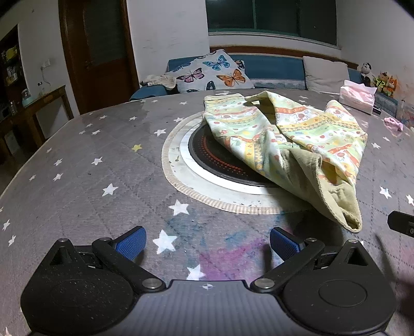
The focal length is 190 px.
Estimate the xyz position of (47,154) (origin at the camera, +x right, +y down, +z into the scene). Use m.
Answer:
(-0.414, -0.070, 0.363)

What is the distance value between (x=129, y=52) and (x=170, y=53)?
0.44 meters

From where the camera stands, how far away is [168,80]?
1405 mm

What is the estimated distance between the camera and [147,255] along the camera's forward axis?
162 millimetres

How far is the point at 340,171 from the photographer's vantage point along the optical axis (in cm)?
19.1

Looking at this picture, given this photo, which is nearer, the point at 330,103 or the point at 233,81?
the point at 330,103

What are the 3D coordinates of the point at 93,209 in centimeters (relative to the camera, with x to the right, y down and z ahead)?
(-14.4, 3.5, 21.0)

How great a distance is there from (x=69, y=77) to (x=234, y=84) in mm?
1925

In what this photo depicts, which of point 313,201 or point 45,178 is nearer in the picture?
point 313,201

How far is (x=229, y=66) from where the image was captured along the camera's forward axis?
1432mm

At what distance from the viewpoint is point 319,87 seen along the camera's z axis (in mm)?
1568

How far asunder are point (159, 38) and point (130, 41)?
303 mm

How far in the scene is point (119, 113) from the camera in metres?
0.49

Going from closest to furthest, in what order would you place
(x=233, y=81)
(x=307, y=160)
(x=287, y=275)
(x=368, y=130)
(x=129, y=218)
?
(x=287, y=275) → (x=307, y=160) → (x=129, y=218) → (x=368, y=130) → (x=233, y=81)

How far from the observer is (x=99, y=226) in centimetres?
19.0

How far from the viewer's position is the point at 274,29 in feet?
6.41

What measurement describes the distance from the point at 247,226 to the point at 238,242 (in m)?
0.02
